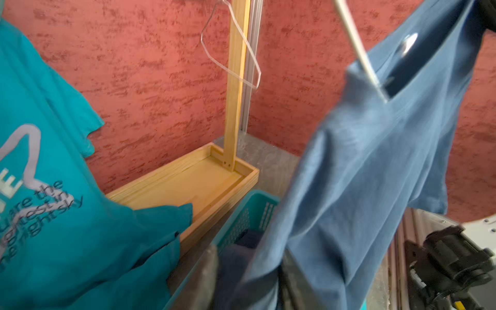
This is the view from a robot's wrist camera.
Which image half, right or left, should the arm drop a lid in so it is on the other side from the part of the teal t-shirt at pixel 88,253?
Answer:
Right
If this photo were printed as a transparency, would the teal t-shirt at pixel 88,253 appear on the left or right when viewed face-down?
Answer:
Right
